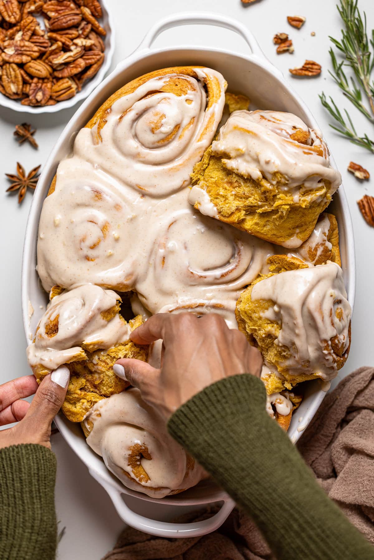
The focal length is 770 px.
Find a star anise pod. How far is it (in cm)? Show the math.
Pixel: (22, 181)
Opposite edges: (11, 192), (38, 165)
Size in the image = √((38 - 11)² + (192 - 165)²) = 38 px
Actual size ≈ 3.1 cm
Depth = focal length · actual size / size in the image = 770 · 3.1 / 38 = 62.8 cm
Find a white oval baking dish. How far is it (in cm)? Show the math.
Pixel: (33, 291)
Opposite edges: (143, 529), (202, 12)
Size in the image = √((202 - 143)² + (529 - 12)²) = 520 px
Actual size ≈ 38.8 cm
Depth = focal length · actual size / size in the image = 770 · 38.8 / 520 = 57.5 cm
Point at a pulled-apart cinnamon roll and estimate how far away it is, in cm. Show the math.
Pixel: (266, 176)
Opposite edges: (198, 163), (334, 191)
Size in the image = √((334 - 198)² + (191 - 163)²) = 139 px
Actual size ≈ 9.7 cm
Depth = focal length · actual size / size in the image = 770 · 9.7 / 139 = 53.7 cm
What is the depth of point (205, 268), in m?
0.56
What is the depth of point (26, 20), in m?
0.62
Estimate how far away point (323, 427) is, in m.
0.62
